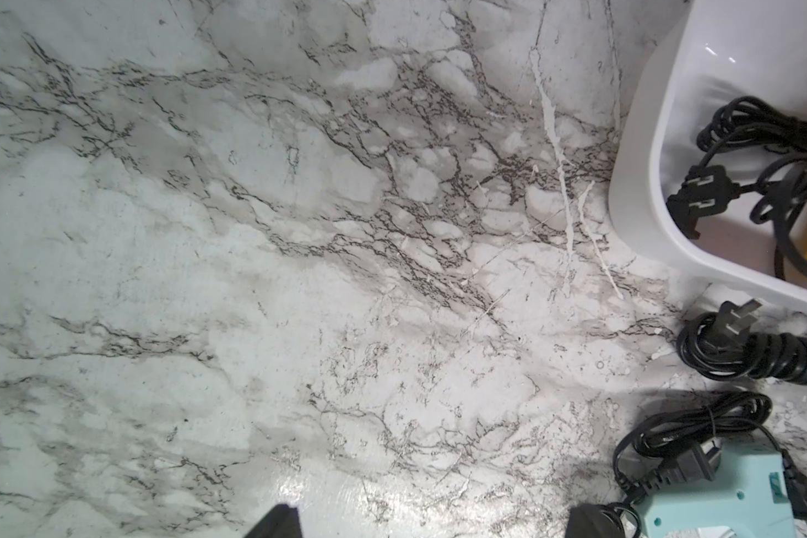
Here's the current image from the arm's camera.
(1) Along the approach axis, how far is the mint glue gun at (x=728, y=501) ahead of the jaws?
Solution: Close to 10 centimetres.
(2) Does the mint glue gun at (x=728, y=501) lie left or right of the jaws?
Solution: Right, no doubt.
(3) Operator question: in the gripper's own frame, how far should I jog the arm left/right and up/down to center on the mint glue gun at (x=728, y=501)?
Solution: You'd move 20 centimetres right and 12 centimetres down.
